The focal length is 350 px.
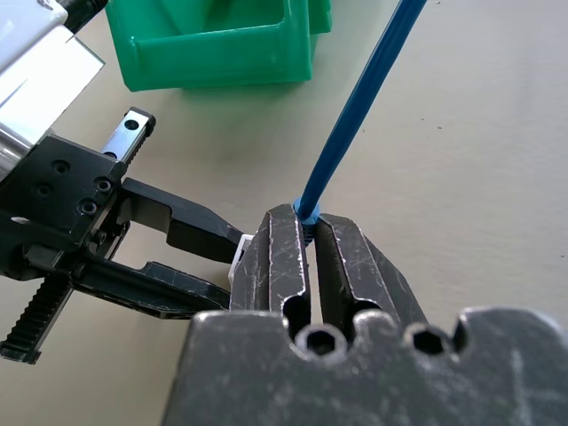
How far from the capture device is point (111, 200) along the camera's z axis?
13.7 centimetres

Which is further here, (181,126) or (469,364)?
(181,126)

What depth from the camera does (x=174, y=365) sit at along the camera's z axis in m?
0.16

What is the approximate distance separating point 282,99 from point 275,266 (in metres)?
0.16

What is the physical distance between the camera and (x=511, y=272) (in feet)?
0.43

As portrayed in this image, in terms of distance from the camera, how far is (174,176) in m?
0.21

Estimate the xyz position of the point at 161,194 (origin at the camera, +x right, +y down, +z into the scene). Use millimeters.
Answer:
(-50, -8, 155)

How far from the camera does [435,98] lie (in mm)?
177

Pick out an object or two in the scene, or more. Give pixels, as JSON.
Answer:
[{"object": "blue cable", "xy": [355, 110]}]

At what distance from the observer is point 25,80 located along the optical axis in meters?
0.08

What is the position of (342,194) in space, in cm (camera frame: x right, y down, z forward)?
(3.2, -0.9, 17.0)

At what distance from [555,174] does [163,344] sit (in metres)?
0.18

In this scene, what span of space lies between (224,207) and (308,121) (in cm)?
6.7

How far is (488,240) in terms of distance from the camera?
13.8 cm

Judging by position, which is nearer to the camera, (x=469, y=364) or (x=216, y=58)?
(x=469, y=364)

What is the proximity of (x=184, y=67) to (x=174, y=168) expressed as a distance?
0.06 metres

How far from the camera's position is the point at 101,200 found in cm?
12.8
